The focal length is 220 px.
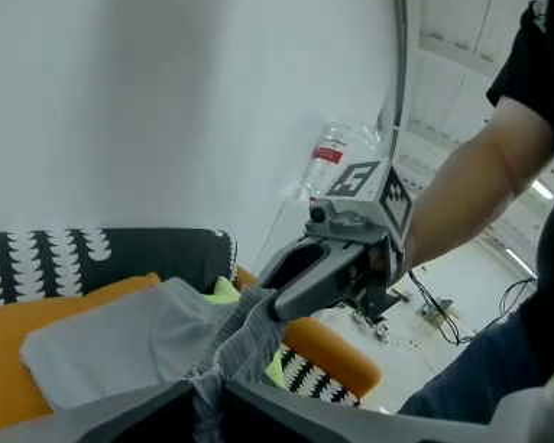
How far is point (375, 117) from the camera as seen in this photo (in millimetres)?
2118

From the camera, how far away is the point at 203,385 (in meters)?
0.080

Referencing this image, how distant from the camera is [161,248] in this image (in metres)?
0.454

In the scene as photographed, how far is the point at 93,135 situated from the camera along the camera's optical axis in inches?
11.35

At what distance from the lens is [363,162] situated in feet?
0.882

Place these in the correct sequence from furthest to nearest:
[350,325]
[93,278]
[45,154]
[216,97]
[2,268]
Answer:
[350,325], [216,97], [93,278], [45,154], [2,268]

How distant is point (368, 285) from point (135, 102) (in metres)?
0.465

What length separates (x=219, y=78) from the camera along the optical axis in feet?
1.599

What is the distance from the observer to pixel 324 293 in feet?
0.633

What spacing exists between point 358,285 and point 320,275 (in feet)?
0.237

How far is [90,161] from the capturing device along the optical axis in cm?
29.8

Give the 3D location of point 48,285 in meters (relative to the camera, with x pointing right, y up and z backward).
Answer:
(-0.353, -0.084, -0.210)

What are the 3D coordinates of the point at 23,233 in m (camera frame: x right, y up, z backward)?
(-0.388, 0.008, -0.199)

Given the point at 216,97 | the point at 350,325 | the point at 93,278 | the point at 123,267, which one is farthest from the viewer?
the point at 350,325

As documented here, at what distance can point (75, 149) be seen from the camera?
0.269 m

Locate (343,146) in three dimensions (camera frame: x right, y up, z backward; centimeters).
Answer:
(30.6, 33.8, -104.3)

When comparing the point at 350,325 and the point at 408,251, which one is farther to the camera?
the point at 350,325

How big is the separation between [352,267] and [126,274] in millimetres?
398

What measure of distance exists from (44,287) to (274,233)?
3.166 ft

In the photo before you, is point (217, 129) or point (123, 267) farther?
point (217, 129)

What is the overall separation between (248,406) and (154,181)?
0.486 meters

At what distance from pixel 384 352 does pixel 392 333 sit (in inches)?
22.83

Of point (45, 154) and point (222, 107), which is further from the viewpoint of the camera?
point (222, 107)
